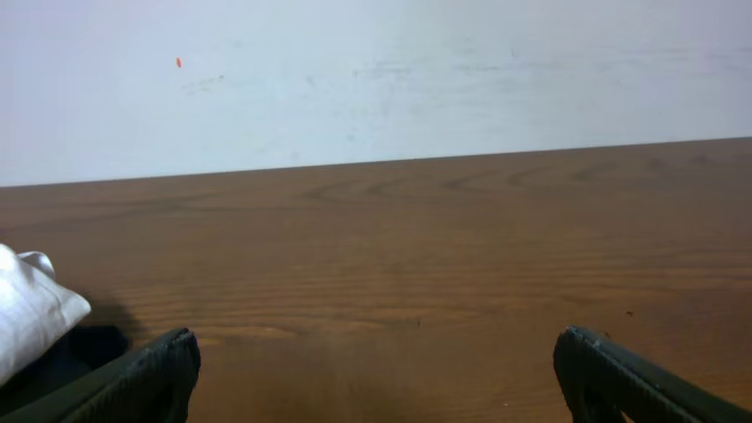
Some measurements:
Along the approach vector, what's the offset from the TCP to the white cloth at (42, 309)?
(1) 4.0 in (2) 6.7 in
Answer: 1
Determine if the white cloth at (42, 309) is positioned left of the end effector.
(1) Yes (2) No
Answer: 1
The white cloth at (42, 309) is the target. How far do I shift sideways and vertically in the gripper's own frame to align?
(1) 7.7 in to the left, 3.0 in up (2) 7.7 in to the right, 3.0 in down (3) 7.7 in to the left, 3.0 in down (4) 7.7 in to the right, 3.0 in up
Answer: 3
